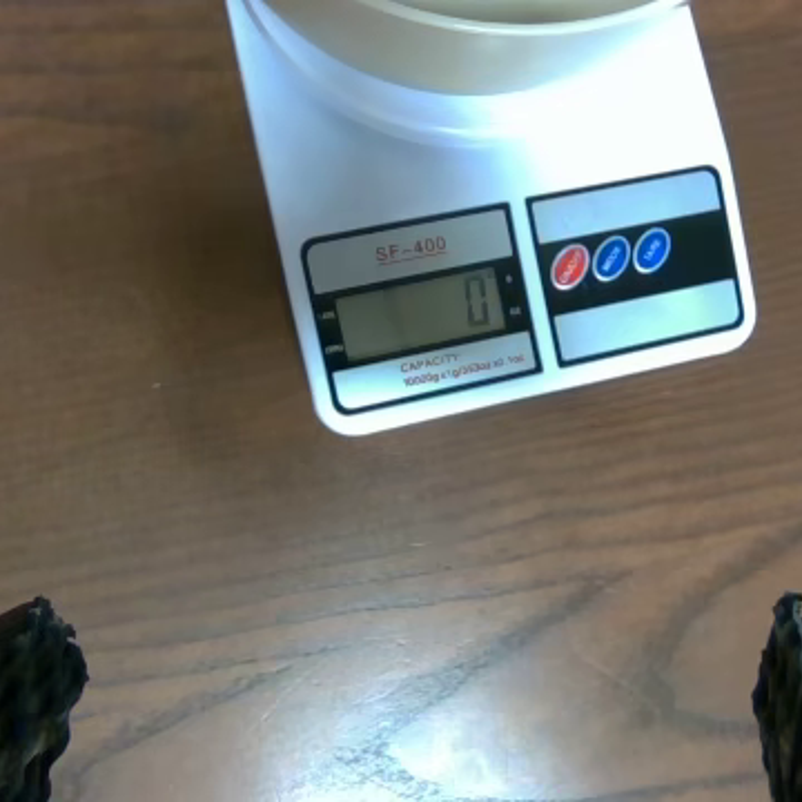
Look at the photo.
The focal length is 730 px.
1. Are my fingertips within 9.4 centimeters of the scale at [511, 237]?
No
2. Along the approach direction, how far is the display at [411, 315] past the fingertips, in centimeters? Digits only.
14.3
